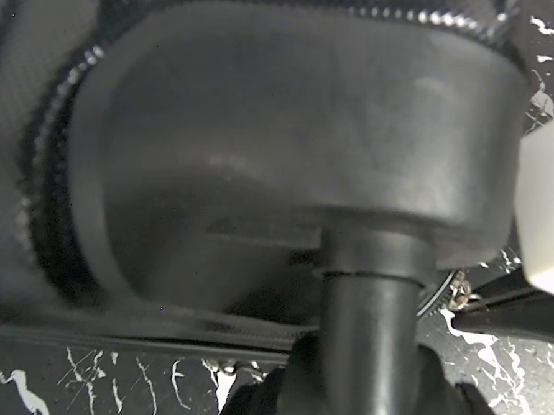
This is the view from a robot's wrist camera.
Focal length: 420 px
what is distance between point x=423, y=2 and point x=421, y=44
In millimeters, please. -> About 6 mm.
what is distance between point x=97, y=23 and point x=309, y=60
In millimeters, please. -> About 33 mm.
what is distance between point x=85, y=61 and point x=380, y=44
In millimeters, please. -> About 44 mm.
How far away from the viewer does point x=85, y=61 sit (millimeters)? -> About 68 mm.
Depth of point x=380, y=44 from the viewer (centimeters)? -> About 5.3 cm.
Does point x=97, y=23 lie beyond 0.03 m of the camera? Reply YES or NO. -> YES.
